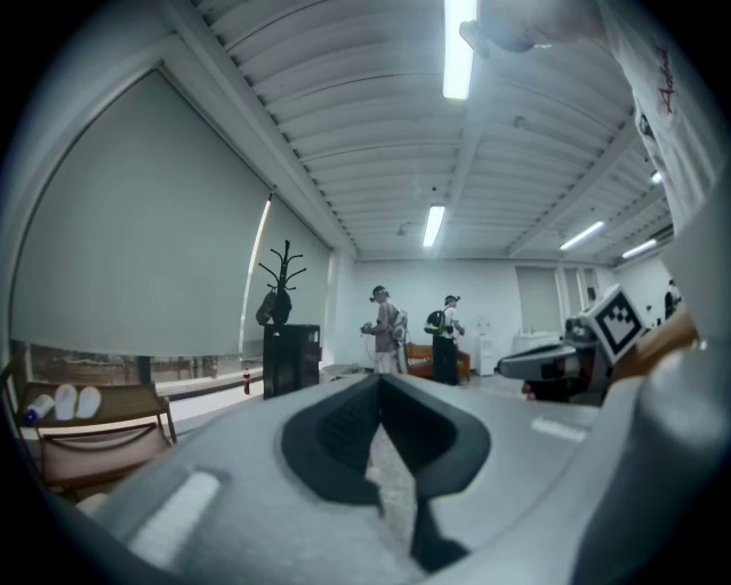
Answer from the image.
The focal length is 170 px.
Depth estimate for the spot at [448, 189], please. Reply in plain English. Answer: Maybe 2.03 metres.
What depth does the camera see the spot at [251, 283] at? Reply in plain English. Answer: The spot at [251, 283] sits about 1.50 metres away.
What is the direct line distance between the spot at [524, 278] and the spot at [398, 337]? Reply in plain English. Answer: It comes to 3.88 metres.
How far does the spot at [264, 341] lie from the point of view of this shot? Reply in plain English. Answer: The camera is 1.36 metres from the spot at [264, 341].
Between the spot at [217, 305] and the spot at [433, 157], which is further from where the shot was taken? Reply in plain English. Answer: The more distant is the spot at [433, 157].
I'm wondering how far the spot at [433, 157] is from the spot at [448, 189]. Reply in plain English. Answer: 0.59 metres or so.
